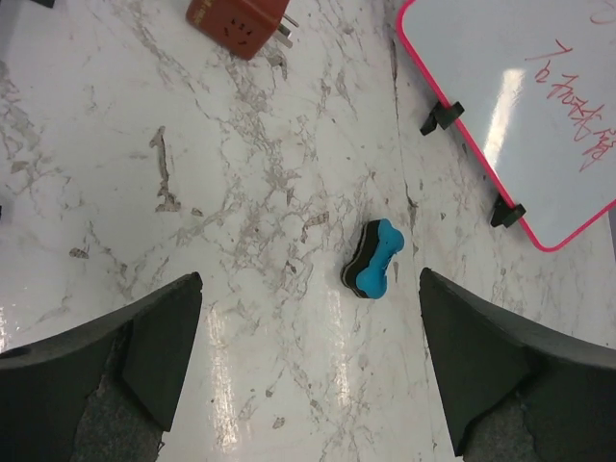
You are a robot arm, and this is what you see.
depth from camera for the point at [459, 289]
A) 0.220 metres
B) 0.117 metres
B) 0.117 metres
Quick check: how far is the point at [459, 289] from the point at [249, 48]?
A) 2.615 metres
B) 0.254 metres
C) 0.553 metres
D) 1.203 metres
B) 0.254 metres
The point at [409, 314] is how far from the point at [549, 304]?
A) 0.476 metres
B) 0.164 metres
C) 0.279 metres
C) 0.279 metres
